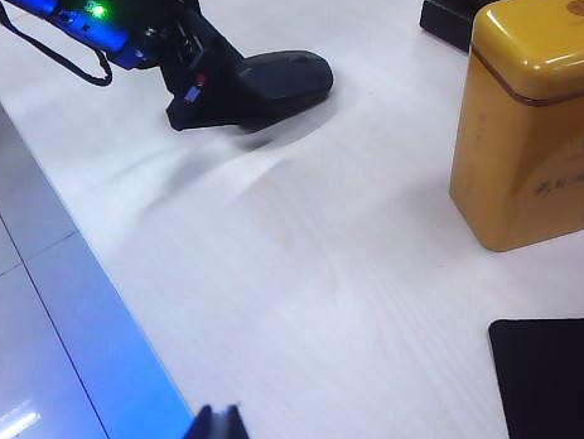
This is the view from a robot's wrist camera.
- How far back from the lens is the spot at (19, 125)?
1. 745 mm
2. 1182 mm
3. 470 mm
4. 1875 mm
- 3
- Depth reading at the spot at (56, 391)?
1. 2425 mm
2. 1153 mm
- 2
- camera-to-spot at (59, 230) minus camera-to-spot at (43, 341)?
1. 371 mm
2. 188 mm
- 2
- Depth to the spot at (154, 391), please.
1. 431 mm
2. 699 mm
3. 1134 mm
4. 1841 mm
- 3
